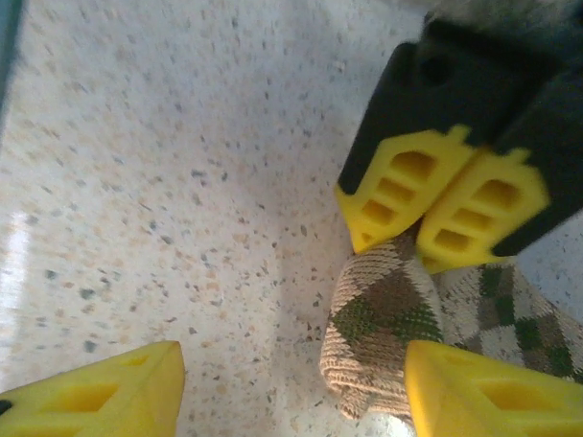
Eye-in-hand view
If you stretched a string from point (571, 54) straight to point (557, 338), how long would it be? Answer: 13.5 cm
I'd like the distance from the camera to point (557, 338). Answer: 15.4 cm
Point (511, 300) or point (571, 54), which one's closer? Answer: Point (571, 54)
